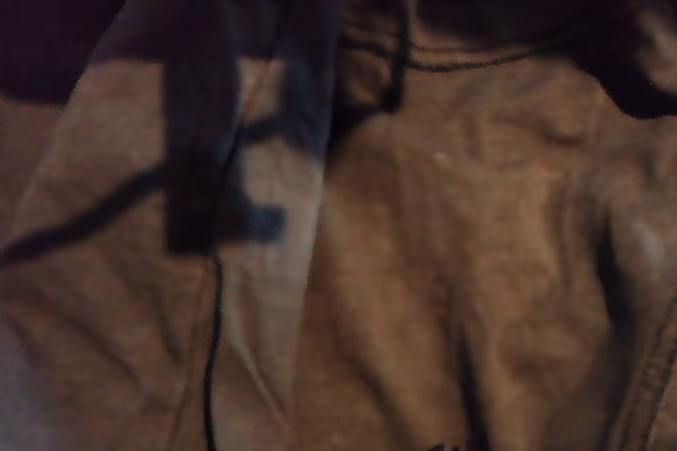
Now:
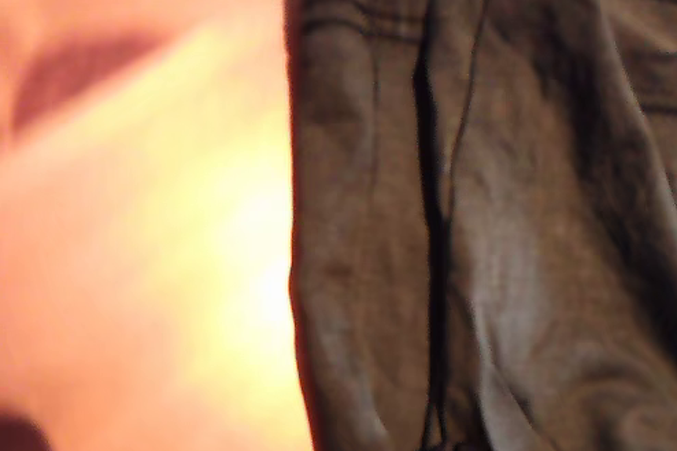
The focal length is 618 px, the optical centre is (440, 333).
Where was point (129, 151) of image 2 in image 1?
out of view
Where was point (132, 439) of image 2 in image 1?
out of view
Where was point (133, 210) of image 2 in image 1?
out of view
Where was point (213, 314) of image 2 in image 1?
out of view
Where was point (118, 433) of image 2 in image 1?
out of view
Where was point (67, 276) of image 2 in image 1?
out of view
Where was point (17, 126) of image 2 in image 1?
out of view
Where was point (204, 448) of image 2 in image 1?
out of view
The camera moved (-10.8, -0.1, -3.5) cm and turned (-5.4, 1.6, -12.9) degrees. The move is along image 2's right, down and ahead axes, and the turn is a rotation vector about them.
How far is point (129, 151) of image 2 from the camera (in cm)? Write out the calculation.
Match in image 1: out of view, so can't triangulate
Depth by eye: about 11.1 cm
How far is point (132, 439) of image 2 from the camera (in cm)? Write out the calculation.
Match in image 1: out of view, so can't triangulate
Depth by eye: about 11.0 cm
